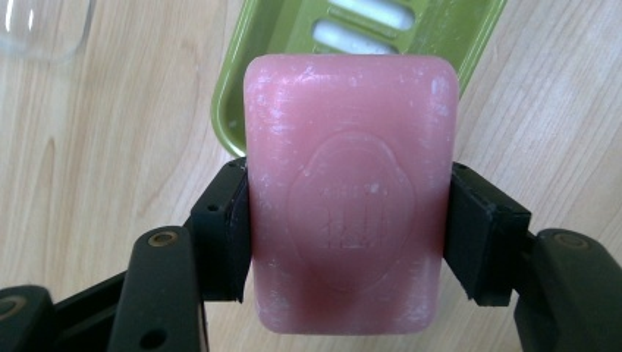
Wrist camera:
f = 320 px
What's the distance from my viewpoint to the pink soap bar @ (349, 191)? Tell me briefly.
Roughly 77 mm from the viewpoint.
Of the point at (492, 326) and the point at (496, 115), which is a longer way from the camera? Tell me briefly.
The point at (492, 326) is further away.
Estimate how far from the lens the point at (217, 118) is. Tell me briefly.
Roughly 129 mm from the viewpoint.
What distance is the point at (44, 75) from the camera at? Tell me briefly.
Around 168 mm.
